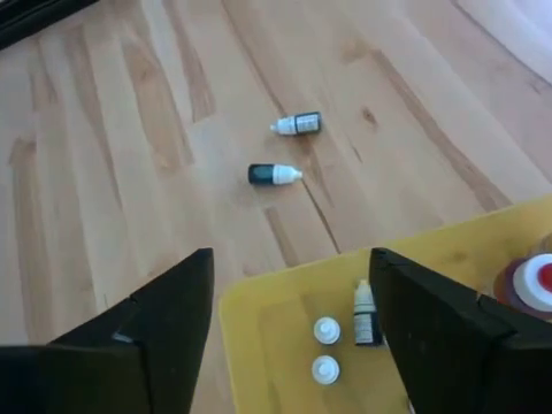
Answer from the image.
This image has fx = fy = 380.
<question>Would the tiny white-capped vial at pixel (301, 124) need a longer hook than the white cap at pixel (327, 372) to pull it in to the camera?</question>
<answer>yes</answer>
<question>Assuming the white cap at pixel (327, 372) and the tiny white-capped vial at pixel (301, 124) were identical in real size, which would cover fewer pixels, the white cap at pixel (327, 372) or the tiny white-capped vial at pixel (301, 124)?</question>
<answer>the tiny white-capped vial</answer>
